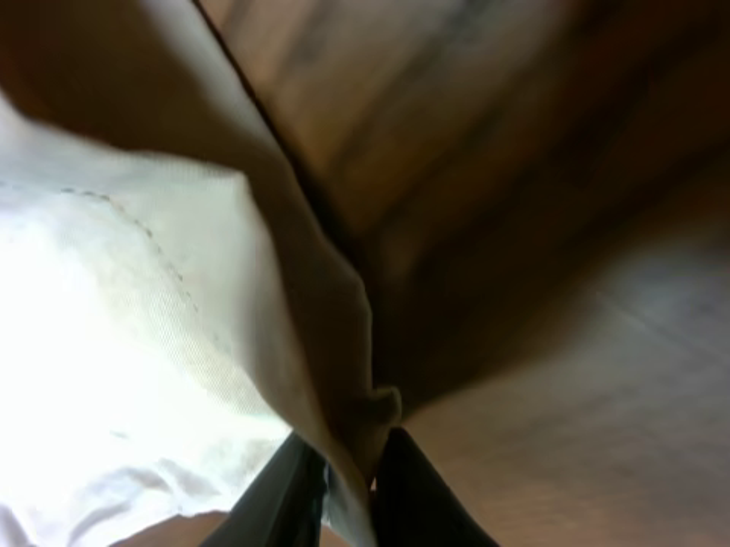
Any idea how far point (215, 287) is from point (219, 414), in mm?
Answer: 36
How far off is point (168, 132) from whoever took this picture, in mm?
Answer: 70
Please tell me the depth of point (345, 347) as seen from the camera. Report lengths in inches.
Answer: 3.3
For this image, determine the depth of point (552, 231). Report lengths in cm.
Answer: 6.5
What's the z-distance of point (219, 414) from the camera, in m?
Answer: 0.105
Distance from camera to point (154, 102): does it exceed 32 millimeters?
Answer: Yep
